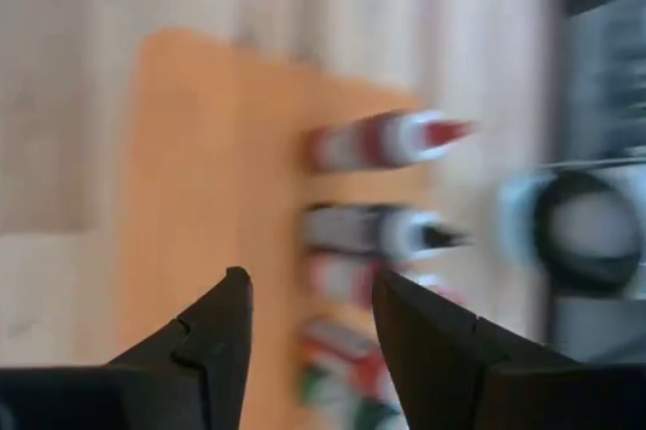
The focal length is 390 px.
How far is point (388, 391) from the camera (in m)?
0.222
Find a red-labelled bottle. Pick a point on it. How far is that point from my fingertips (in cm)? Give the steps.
Where the fingertips would meet: at (314, 282), depth ≈ 10.9 cm
Red-labelled bottle: at (396, 139), depth ≈ 21.4 cm
Ahead = object depth − fingertip depth = 21.4 − 10.9 = 10.5 cm
Right of the fingertips ≈ 5.5 cm
Down from the fingertips ≈ -6.0 cm
Distance = √(ahead² + right² + down²) = √(10.5² + 5.5² + (-6.0)²) = 13.3 cm
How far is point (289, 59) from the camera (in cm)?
28.6
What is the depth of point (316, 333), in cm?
27.8
